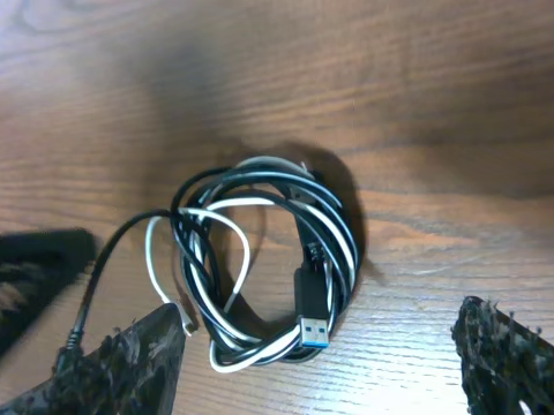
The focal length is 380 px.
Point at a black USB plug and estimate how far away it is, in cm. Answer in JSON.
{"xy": [311, 293], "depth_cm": 17.7}
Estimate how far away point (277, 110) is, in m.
0.233
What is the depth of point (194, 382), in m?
0.246
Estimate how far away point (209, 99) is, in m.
0.260
